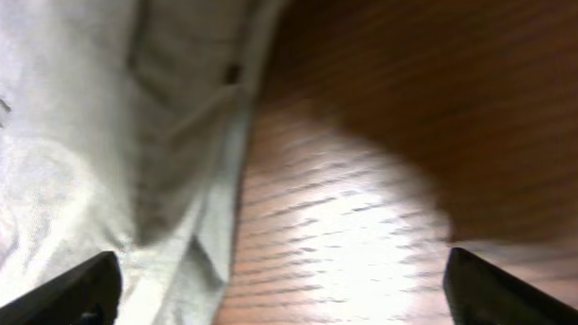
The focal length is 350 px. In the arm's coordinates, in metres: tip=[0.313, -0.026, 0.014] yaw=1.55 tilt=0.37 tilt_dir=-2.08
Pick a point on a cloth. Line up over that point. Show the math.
Cloth: at (98, 49)
Spot straight below the gripper: (306, 232)
Error right in the picture ≈ -0.083 m
Error up in the picture ≈ 0.063 m
Picture right, in the arm's axes = (cos(yaw), sin(yaw)) = (cos(1.55), sin(1.55)) = (0.021, 1.000)
Picture up, in the arm's axes = (-sin(yaw), cos(yaw)) = (-1.000, 0.021)
Move = error right * picture right + error up * picture up = -0.083 * (0.021, 1.000) + 0.063 * (-1.000, 0.021) = (-0.065, -0.082) m
Goal = tip + move = (0.313, -0.026) + (-0.065, -0.082) = (0.248, -0.108) m
Length of the move = sqrt((-0.065)^2 + (-0.082)^2) = 0.105 m
Lined up already (within 0.02 m)? 0.105 >= 0.02, so no
